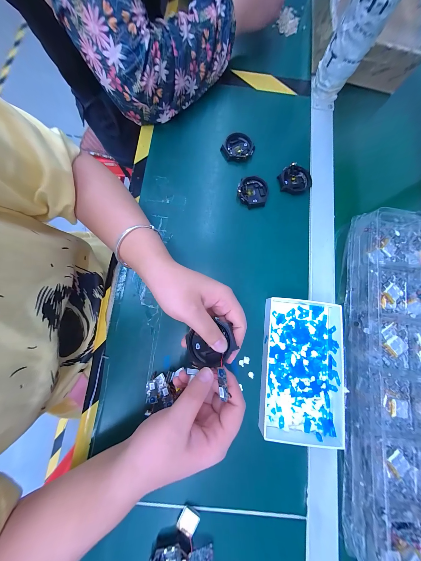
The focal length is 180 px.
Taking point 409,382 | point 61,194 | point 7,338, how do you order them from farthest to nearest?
point 409,382 > point 61,194 > point 7,338

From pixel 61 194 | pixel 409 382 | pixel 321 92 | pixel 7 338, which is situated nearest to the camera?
pixel 7 338

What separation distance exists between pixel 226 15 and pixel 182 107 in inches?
5.53

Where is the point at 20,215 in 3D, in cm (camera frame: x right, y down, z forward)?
(-21.9, -7.5, 20.9)

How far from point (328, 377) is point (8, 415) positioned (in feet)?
1.239

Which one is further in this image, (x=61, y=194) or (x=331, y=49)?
(x=331, y=49)

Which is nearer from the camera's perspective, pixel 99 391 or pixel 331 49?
pixel 99 391

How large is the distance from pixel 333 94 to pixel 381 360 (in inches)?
17.97

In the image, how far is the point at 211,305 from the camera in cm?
18.8

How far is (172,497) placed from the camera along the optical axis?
0.756 feet

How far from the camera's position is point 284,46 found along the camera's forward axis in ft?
1.213

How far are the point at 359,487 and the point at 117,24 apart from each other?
0.633 metres

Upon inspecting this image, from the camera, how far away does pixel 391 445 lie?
21.9 cm

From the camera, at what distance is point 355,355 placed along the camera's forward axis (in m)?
0.259

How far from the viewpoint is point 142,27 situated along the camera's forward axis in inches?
9.20

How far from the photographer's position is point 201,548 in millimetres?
214

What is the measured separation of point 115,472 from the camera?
0.514 ft

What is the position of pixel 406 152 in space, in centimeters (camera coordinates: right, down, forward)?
(121.0, -79.1, 112.3)

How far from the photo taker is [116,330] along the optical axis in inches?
10.20

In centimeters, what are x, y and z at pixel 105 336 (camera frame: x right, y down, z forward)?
(-14.8, 7.9, 25.6)

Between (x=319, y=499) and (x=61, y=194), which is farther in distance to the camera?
(x=319, y=499)

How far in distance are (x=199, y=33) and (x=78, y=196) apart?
31.4 centimetres

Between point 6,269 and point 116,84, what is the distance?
29.1 centimetres
